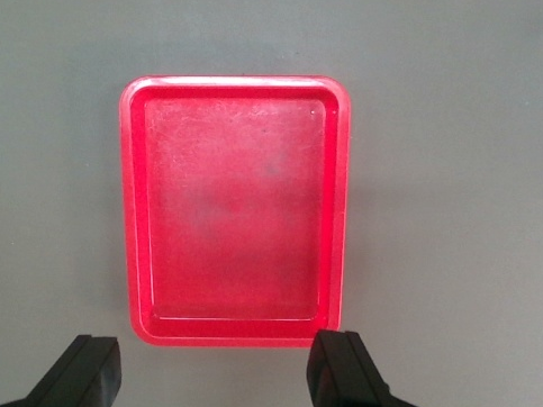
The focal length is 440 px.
1. How far off is the spot at pixel column 332, row 251 from whoever took this picture? Tell me briefly.
0.540m.
2. From the camera, how far is the spot at pixel column 34, row 81? Tell me briefly.
Looks like 0.508m.
3. For this image, determine the depth of the spot at pixel column 367, row 399. Answer in a sentence.
The camera is 0.157m from the spot at pixel column 367, row 399.
